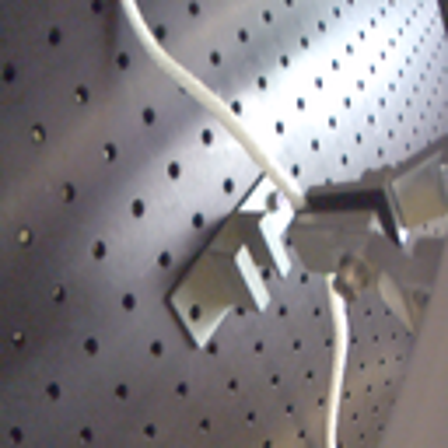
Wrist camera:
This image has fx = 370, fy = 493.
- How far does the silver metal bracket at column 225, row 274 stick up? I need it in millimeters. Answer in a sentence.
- It's 29 millimeters tall.
